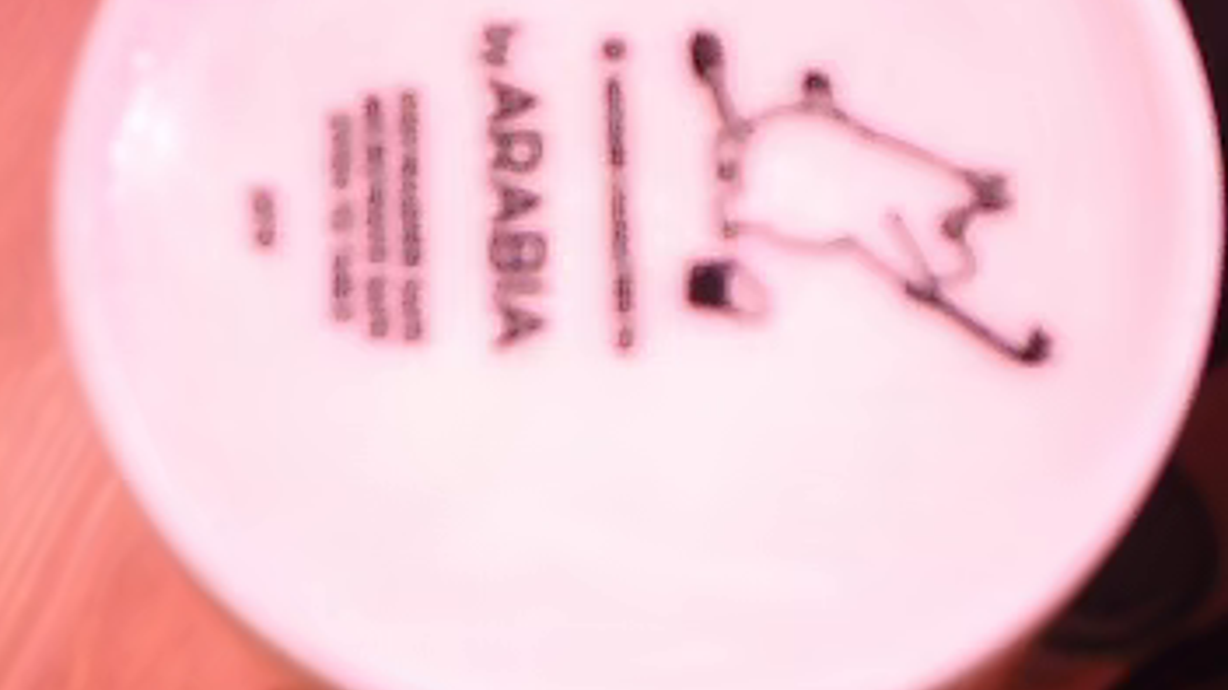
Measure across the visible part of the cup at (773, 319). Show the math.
Real span ≈ 6.7 cm
Edge pixels: (263, 637), (1196, 56)
Span in pixels = √((1196 − 263)² + (637 − 56)²) = 1099 px
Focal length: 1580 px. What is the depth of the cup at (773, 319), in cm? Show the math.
Distance from the camera = focal length × real span ÷ span in pixels = 1580 × 6.7 ÷ 1099 = 9.6 cm
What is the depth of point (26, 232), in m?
0.297
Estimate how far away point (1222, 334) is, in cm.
24.2
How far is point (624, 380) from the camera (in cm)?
9.6
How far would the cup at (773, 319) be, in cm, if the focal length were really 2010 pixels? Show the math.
Distance from the camera = focal length × real span ÷ span in pixels = 2010 × 6.7 ÷ 1099 = 12.3 cm
